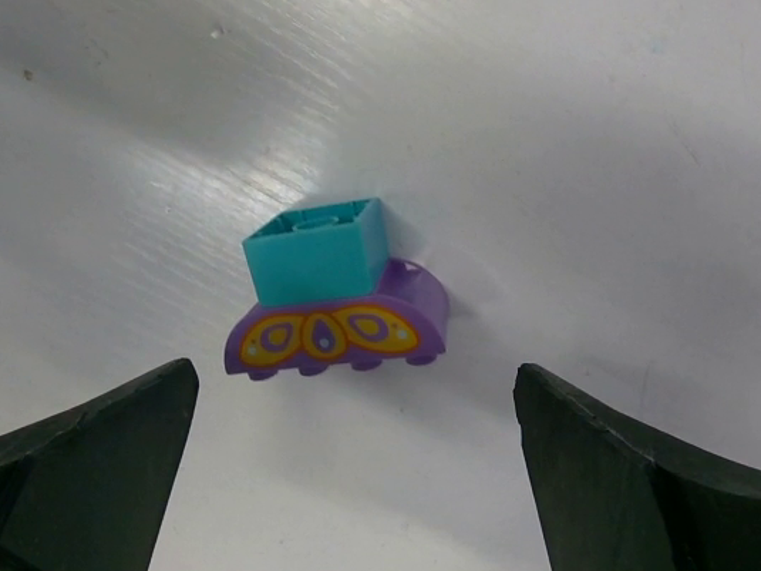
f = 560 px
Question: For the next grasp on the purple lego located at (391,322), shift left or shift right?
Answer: I'd say right.

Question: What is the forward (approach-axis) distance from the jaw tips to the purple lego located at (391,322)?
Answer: Roughly 0.007 m ahead of the tips.

